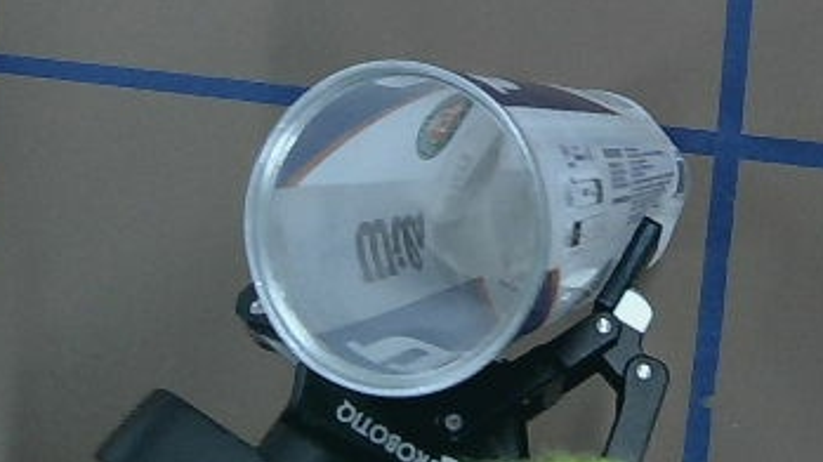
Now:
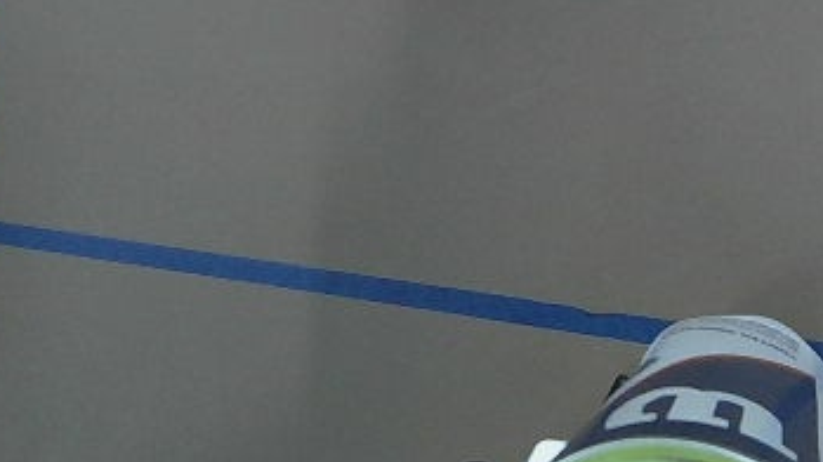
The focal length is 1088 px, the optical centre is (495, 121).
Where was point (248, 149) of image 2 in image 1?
out of view
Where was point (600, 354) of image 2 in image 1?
hidden
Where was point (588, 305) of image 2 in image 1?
hidden
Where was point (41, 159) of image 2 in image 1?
[49, 0]
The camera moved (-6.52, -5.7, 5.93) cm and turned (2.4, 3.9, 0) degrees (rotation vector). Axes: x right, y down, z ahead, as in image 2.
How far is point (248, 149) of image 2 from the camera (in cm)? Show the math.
Match in image 1: out of view, so can't triangulate
Depth by eye ≈ 46.3 cm
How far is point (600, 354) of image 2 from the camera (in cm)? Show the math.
Match in image 1: hidden, so can't triangulate
Depth by eye ≈ 41.2 cm
